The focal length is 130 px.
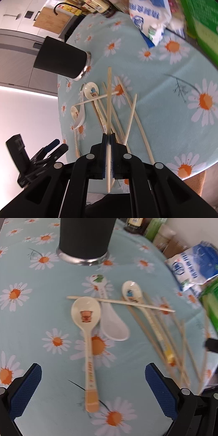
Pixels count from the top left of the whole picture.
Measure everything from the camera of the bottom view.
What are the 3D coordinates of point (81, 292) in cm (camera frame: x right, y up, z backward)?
(-4.5, 5.8, -20.5)

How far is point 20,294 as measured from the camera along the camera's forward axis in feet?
0.568

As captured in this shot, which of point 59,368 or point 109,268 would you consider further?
point 109,268

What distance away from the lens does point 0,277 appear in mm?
173

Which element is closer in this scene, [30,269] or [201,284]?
[30,269]

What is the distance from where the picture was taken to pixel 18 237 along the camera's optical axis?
23.5cm

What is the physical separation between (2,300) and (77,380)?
0.592ft

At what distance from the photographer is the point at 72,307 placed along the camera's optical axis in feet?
0.567

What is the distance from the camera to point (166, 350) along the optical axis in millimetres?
194

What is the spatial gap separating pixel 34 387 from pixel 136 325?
6.65 inches

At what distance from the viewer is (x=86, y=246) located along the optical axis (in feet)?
0.665

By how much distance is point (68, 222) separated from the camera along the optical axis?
156 millimetres

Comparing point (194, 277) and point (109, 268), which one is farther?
point (194, 277)

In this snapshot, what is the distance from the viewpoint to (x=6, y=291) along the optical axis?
0.167 metres

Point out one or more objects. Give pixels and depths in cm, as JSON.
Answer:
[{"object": "blue-and-white bag", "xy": [196, 264], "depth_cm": 26.4}, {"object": "cream spoon", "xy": [88, 331], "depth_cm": 17.2}, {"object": "white spoon", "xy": [111, 318], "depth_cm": 18.7}, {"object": "black holder", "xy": [88, 225], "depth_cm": 16.0}]

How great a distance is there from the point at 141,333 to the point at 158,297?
10.0 centimetres

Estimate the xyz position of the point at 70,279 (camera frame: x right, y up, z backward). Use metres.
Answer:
(-0.067, 0.086, -0.211)

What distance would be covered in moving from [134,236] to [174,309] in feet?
0.956
